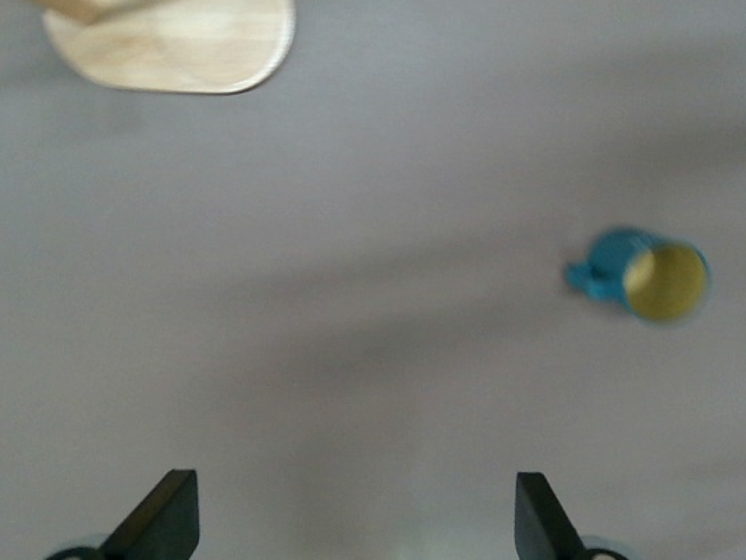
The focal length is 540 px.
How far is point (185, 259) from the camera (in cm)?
55.4
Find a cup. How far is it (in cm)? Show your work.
Pixel: (649, 272)
Endpoints: (590, 251), (705, 296)
Apparent size = √((705 − 590)² + (296 − 251)²) = 123 px
Physical size ≈ 11.5 cm
Distance = focal length × physical size / apparent size = 540 × 11.5 / 123 = 50.5 cm
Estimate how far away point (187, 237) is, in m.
0.548
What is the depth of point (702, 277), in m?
0.495
